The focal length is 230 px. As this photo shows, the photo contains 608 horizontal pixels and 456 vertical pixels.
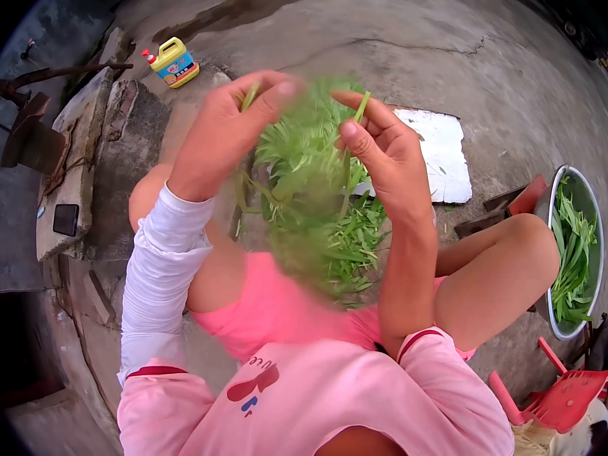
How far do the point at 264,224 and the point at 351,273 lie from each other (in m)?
0.291

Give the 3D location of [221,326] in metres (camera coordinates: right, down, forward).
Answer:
(-0.120, 0.143, 0.301)

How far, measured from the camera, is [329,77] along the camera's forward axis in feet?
1.998

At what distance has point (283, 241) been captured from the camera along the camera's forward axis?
675 millimetres

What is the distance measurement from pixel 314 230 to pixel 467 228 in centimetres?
44.8

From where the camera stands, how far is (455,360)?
0.206 meters

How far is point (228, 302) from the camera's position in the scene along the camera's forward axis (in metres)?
0.303

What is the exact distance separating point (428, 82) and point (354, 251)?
70.6 centimetres

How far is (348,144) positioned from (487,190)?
29.37 inches

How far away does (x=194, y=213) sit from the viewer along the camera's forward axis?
180 millimetres

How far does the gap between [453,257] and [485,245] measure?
2.76 inches

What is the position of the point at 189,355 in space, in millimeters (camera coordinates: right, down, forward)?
(-377, 419, 613)

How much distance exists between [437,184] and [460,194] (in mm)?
88

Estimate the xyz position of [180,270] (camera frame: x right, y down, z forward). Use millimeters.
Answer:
(-117, 40, 196)

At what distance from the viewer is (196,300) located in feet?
0.957

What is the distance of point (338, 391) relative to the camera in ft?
0.643

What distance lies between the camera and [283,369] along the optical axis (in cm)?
23.3

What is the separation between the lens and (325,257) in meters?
0.638
